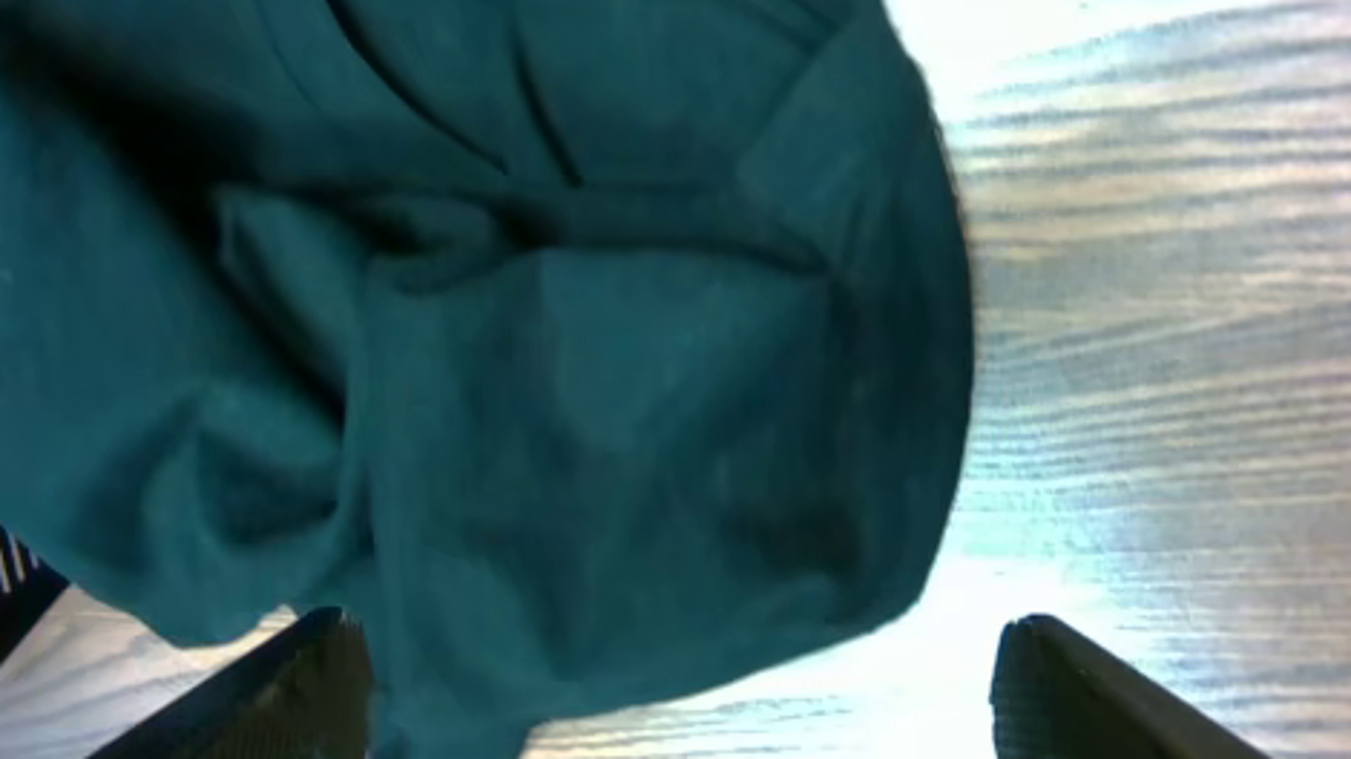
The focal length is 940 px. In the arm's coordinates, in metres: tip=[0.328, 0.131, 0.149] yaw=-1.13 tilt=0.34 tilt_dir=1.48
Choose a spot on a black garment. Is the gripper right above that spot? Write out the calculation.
Black garment: pixel (429, 214)
Going straight down, the gripper lands at: (849, 327)
Offset right in the picture ≈ -0.114 m
Offset up in the picture ≈ 0.021 m
Picture right, in the arm's axes = (cos(yaw), sin(yaw)) = (cos(-1.13), sin(-1.13)) = (0.427, -0.904)
Picture up, in the arm's axes = (-sin(yaw), cos(yaw)) = (0.904, 0.427)
Move = offset right · picture right + offset up · picture up = -0.114 · (0.427, -0.904) + 0.021 · (0.904, 0.427) = (-0.030, 0.112) m
New position = tip + move = (0.328, 0.131) + (-0.030, 0.112) = (0.298, 0.243) m
Length of the move = √((-0.030)² + 0.112²) = 0.116 m
Lined up (within 0.02 m)? 0.116 ≥ 0.02, so no
